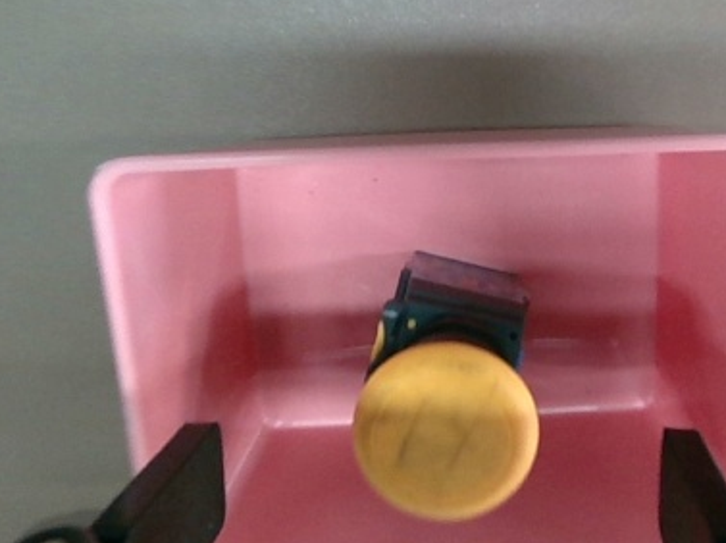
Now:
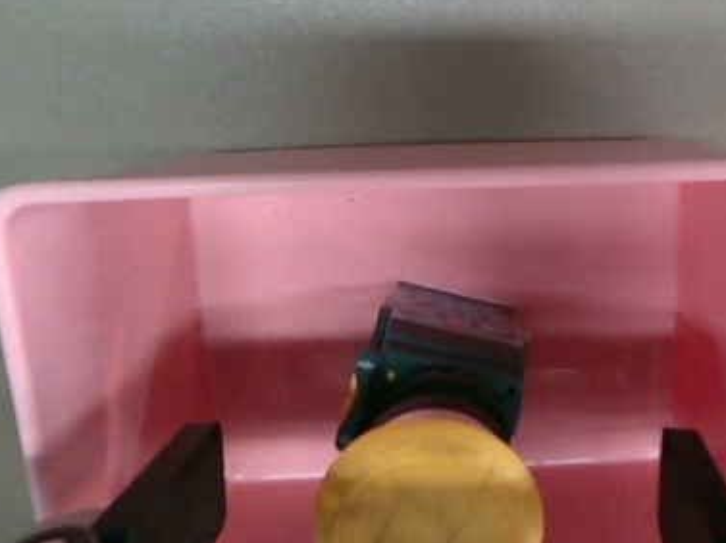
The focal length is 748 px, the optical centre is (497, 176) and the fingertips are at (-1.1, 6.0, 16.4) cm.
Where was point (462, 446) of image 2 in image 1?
[472, 364]
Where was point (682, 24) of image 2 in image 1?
[659, 27]
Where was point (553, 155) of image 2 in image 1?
[547, 134]
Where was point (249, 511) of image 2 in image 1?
[290, 450]
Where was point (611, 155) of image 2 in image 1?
[595, 134]
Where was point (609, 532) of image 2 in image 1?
[597, 461]
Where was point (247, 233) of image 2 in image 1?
[285, 209]
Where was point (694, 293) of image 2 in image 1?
[669, 256]
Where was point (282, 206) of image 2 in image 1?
[315, 186]
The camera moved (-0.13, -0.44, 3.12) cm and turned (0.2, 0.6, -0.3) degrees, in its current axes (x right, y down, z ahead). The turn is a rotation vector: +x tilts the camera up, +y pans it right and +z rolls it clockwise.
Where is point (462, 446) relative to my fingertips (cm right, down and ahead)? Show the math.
In image 1: (472, 364)
Lens distortion: small
Corrected for the turn = (472, 364) rotated by (-0.2, -0.6, 0.3) degrees = (463, 367)
Disparity in y = 367 - 446 = -79 px
Pixels from centre = 367 - 176 = 191 px
Depth = (focal length * move down - pixels from centre * move ahead) / disparity = (748 * (-0.44) - 191 * 3.12) / (-79) = (-329.12 - 595.92) / (-79) = -925.04 / (-79) = 11.7 cm
Right of the camera = (x - centre x) * depth / focal length = (462 - 497) * 11.7 / 748 = -0.5 cm
Down from the camera = (y - centre y) * depth / focal length = (446 - 176) * 11.7 / 748 = 4.2 cm
Offset = (right, down, depth) - fingertips = (-0.5, 4.2, 11.7) - (-1.1, 6.0, 16.4) = (0.6, -1.8, -4.7) cm
Between the fingers? no
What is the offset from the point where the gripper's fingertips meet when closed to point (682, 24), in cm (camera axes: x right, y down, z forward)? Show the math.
In image 1: (659, 27)
Lens distortion: small
Corrected for the turn = (659, 27) rotated by (-0.2, -0.6, 0.3) degrees = (651, 31)
Disparity in x = 651 - 682 = -31 px
Pixels from centre = 651 - 497 = 154 px
Depth = (focal length * move right - pixels from centre * move ahead) / disparity = (748 * (-0.13) - 154 * 3.12) / (-31) = (-97.24 - 480.48) / (-31) = -577.72 / (-31) = 18.6 cm
Right of the camera = (x - centre x) * depth / focal length = (682 - 497) * 18.6 / 748 = 4.6 cm
Down from the camera = (y - centre y) * depth / focal length = (24 - 176) * 18.6 / 748 = -3.8 cm
Offset = (right, down, depth) - fingertips = (4.6, -3.8, 18.6) - (-1.1, 6.0, 16.4) = (5.7, -9.8, 2.2) cm
Between the fingers? no
